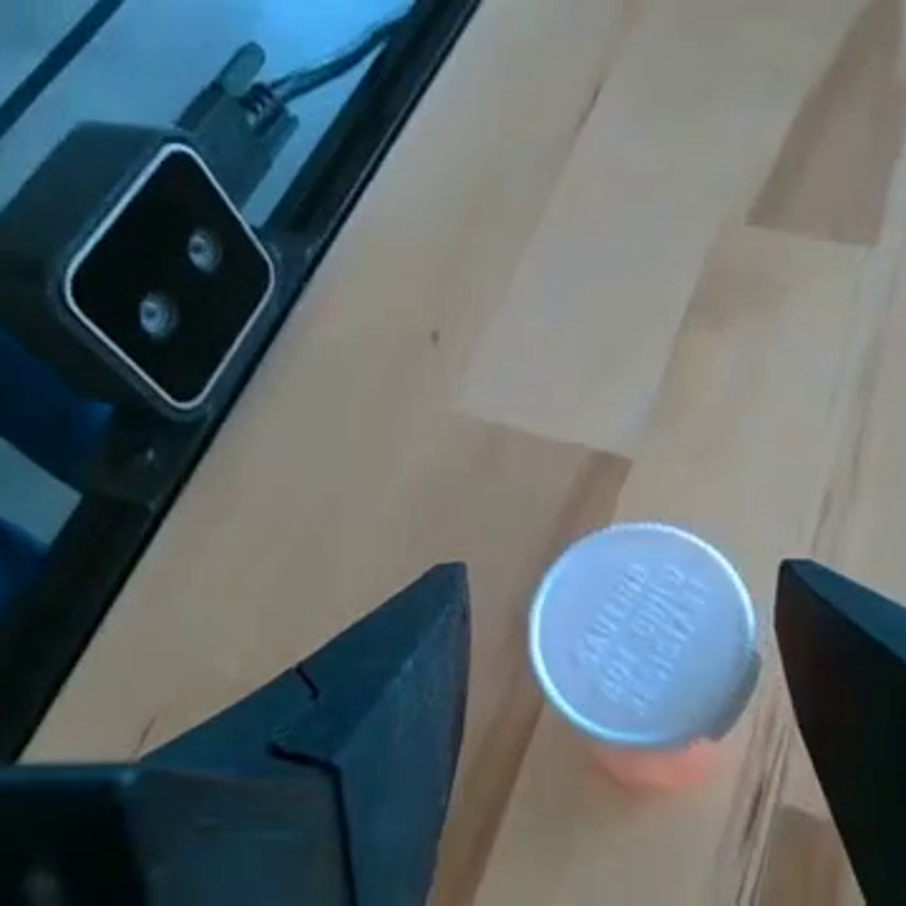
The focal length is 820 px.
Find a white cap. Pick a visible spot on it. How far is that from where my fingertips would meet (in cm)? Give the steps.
Where the fingertips would meet: at (639, 593), depth ≈ 10.9 cm
White cap: at (640, 630), depth ≈ 9.3 cm
Forward = object depth − fingertip depth = 9.3 − 10.9 = -1.6 cm
Right of the fingertips ≈ -0.1 cm
Down from the fingertips ≈ 0.2 cm
Total distance = √(forward² + right² + down²) = √((-1.6)² + (-0.1)² + 0.2²) = 1.6 cm
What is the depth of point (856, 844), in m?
0.086
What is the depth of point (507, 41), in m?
0.245
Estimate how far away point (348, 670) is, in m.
0.072
